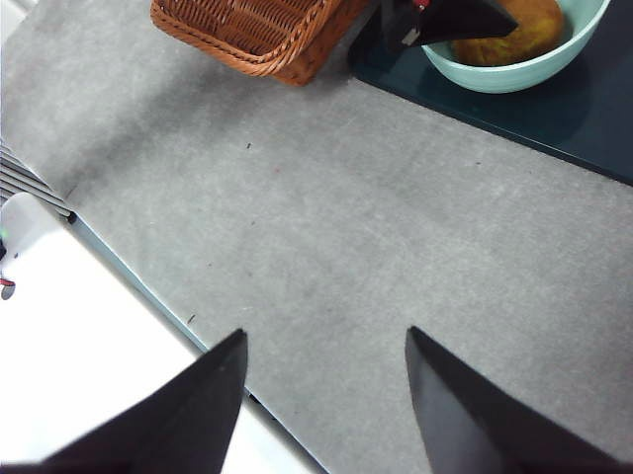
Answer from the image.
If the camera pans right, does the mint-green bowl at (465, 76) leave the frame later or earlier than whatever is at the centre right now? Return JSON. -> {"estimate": "later"}
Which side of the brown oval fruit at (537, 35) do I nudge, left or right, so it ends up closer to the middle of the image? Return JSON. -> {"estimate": "right"}
